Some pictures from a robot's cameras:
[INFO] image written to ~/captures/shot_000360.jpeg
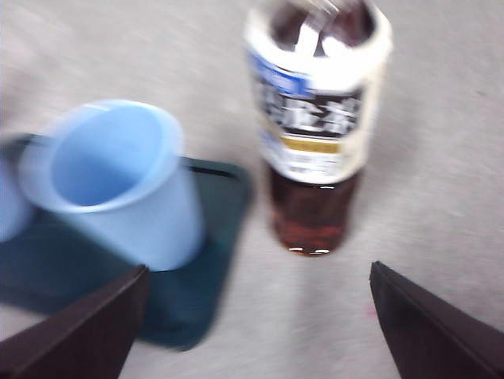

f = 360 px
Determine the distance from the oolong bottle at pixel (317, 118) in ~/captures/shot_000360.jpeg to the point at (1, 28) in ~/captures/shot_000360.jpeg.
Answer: Taking depth into account, the oolong bottle at pixel (317, 118) in ~/captures/shot_000360.jpeg and the point at (1, 28) in ~/captures/shot_000360.jpeg are 56.8cm apart.
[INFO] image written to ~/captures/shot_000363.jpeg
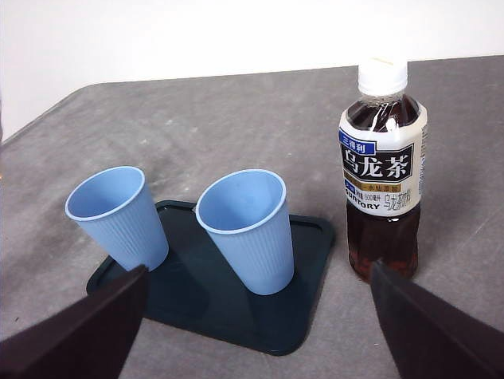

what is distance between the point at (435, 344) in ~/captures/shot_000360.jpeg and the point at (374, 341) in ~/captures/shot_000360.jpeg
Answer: The actual distance between the point at (435, 344) in ~/captures/shot_000360.jpeg and the point at (374, 341) in ~/captures/shot_000360.jpeg is close to 16.9cm.
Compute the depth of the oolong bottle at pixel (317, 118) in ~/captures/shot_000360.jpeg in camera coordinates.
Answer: Seen from the camera, the oolong bottle at pixel (317, 118) in ~/captures/shot_000360.jpeg lies at a depth of 15.1cm.
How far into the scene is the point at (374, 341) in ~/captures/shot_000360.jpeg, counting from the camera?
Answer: The image puts the point at (374, 341) in ~/captures/shot_000360.jpeg at a depth of 23.6cm.
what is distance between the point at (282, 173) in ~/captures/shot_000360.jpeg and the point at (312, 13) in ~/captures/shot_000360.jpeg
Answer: Taking depth into account, the point at (282, 173) in ~/captures/shot_000360.jpeg and the point at (312, 13) in ~/captures/shot_000360.jpeg are 8.8cm apart.
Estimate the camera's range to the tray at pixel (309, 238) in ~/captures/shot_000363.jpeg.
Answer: Relative to the camera, the tray at pixel (309, 238) in ~/captures/shot_000363.jpeg sits at a depth of 39.8cm.
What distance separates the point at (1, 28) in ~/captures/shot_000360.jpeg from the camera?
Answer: The point at (1, 28) in ~/captures/shot_000360.jpeg has a depth from the camera of 51.8cm.
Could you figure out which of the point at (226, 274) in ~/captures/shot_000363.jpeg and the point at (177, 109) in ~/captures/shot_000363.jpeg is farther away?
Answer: Checking the point at (226, 274) in ~/captures/shot_000363.jpeg against the point at (177, 109) in ~/captures/shot_000363.jpeg, the farther from the camera turns out to be the point at (177, 109) in ~/captures/shot_000363.jpeg.
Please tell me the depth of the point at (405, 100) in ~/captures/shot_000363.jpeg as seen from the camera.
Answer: The depth of the point at (405, 100) in ~/captures/shot_000363.jpeg is 22.8cm.
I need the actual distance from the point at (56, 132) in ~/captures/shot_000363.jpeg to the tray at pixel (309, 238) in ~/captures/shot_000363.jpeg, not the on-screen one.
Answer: In the real scene, the point at (56, 132) in ~/captures/shot_000363.jpeg and the tray at pixel (309, 238) in ~/captures/shot_000363.jpeg are separated by 66.8cm, point to point.
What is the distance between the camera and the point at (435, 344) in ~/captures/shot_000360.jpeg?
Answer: The scene depth at the point at (435, 344) in ~/captures/shot_000360.jpeg is 8.4cm.
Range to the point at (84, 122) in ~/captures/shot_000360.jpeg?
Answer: Looking through the camera, the point at (84, 122) in ~/captures/shot_000360.jpeg is about 22.7cm away.
